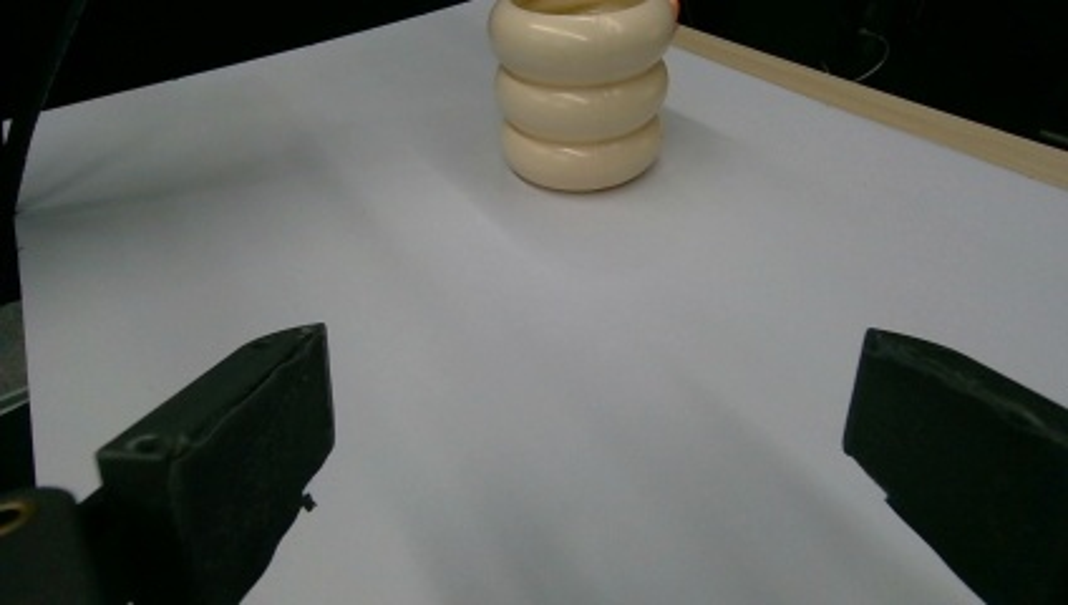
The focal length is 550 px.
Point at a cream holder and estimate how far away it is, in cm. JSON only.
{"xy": [580, 49], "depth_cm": 27.2}
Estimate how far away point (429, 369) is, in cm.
24.1
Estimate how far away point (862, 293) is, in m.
0.260
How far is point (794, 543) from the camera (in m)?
0.180
